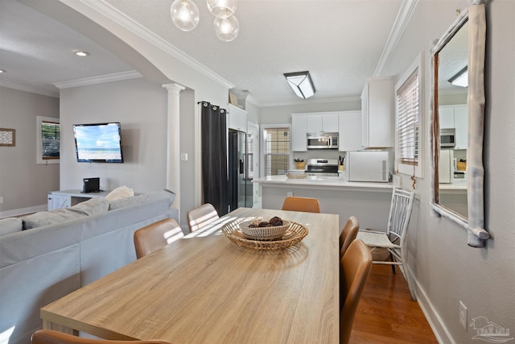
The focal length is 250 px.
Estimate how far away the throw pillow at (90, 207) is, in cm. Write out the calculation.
Edges: (68, 209), (108, 201)
Physical size ≈ 31.9 cm
Size in pixels = √((108 − 68)² + (209 − 201)²) = 41 px
Depth = focal length × physical size / size in pixels = 250 × 31.9 / 41 = 194.5 cm
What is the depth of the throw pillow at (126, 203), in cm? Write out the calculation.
Edges: (109, 206), (143, 198)
Physical size ≈ 31.5 cm
Size in pixels = √((143 − 109)² + (206 − 198)²) = 35 px
Depth = focal length × physical size / size in pixels = 250 × 31.5 / 35 = 225.0 cm
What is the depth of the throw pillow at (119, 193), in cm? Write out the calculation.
Edges: (105, 197), (133, 191)
Physical size ≈ 32.9 cm
Size in pixels = √((133 − 105)² + (197 − 191)²) = 29 px
Depth = focal length × physical size / size in pixels = 250 × 32.9 / 29 = 283.6 cm
